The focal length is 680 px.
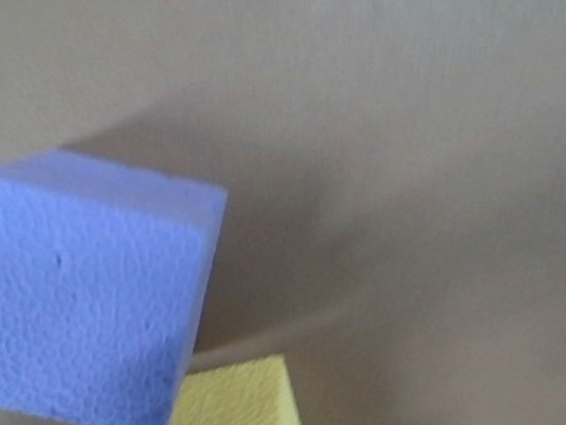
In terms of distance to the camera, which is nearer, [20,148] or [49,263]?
[49,263]

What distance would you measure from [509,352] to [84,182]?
0.15 m

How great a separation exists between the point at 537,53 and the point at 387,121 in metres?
0.05

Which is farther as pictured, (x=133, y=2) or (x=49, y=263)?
(x=133, y=2)

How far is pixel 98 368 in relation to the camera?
0.16m

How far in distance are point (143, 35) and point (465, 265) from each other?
0.12 meters

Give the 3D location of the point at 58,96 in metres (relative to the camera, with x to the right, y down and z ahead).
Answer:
(-0.070, -0.035, 0.213)

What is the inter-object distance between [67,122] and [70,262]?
6.9 centimetres

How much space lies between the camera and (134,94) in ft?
0.70

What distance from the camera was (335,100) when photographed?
212 mm

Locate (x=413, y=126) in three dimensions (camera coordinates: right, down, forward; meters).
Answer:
(0.041, -0.026, 0.213)

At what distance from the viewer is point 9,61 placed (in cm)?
21.2

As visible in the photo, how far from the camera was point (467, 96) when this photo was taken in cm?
21.1

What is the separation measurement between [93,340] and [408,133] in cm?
11.4

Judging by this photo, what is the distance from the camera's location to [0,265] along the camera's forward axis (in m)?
0.16

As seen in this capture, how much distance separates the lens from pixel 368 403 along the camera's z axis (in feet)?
0.75

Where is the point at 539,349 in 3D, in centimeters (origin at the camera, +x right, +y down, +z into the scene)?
(8.7, 4.6, 22.4)

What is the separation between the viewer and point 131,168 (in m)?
0.21

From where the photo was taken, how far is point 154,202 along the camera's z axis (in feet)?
0.57

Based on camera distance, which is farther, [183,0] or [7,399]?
[183,0]

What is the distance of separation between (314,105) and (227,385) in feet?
0.30
